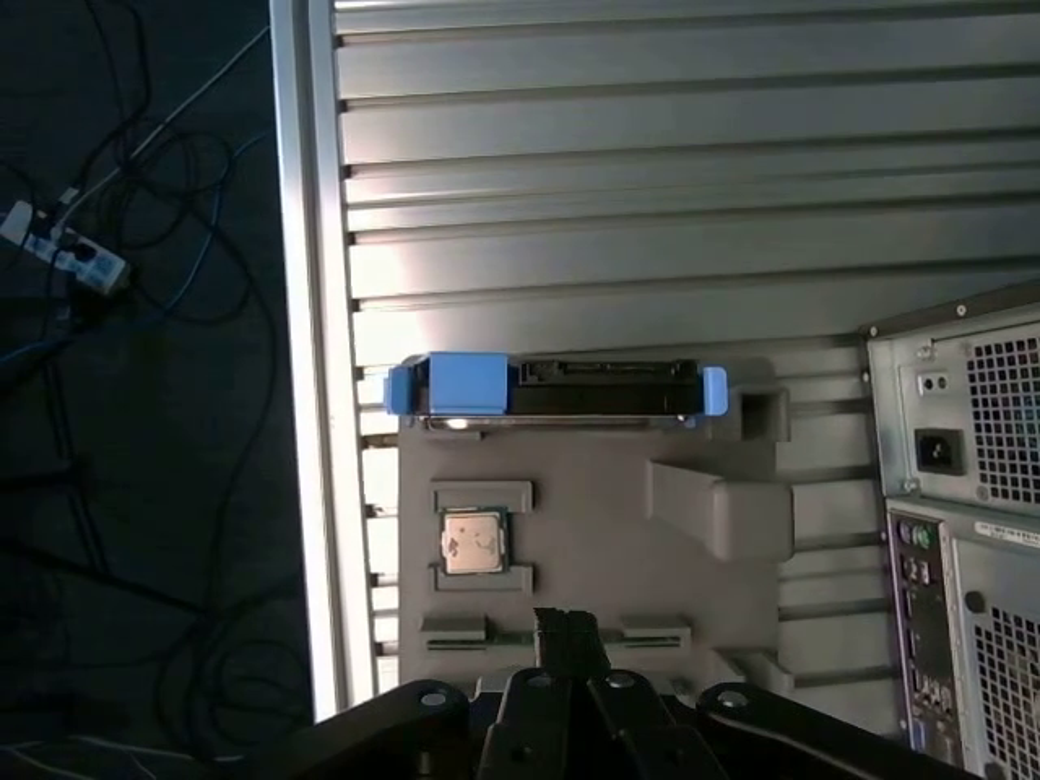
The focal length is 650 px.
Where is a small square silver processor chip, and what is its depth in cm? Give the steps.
Position in the image: (472, 535)
Endpoints: (441, 543), (504, 541)
Apparent size = √((504 − 441)² + (543 − 541)²) = 63 px
Real size ≈ 3.5 cm
Depth = focal length × real size / apparent size = 650 × 3.5 / 63 = 36.1 cm
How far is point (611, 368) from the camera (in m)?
0.22
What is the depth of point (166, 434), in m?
1.17
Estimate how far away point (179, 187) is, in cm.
118.7
